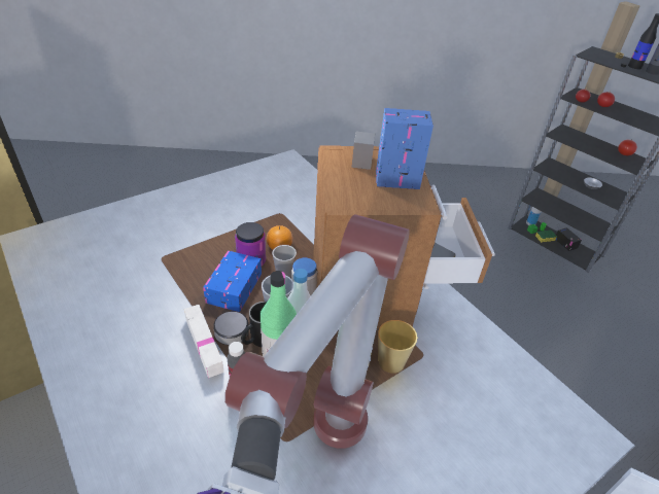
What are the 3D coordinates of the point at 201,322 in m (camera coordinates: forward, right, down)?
(1.226, -0.311, 0.184)

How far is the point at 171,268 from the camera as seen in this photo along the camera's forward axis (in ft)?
4.662

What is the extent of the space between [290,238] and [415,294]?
1.403 ft

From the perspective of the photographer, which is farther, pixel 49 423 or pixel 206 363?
pixel 49 423

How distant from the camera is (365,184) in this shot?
3.724ft

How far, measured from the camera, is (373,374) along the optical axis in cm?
119.4

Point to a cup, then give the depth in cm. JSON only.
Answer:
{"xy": [284, 254], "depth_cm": 141.6}

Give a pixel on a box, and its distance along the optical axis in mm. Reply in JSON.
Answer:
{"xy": [403, 148], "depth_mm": 1066}

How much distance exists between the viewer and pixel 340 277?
802mm

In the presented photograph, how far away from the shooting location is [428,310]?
135.8cm

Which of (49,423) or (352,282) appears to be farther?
(49,423)

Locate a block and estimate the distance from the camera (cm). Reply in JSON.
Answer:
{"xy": [362, 150], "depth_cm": 115.3}

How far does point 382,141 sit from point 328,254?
0.270m

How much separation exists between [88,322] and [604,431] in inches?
48.83

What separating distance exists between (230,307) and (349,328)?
19.81 inches

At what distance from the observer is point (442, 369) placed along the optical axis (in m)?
1.216

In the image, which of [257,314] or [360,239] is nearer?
[360,239]

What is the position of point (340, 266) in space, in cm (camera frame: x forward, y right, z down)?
(81.5, 1.7, 3.1)

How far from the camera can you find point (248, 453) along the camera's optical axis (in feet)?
2.154

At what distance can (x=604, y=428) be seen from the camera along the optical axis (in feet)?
3.682
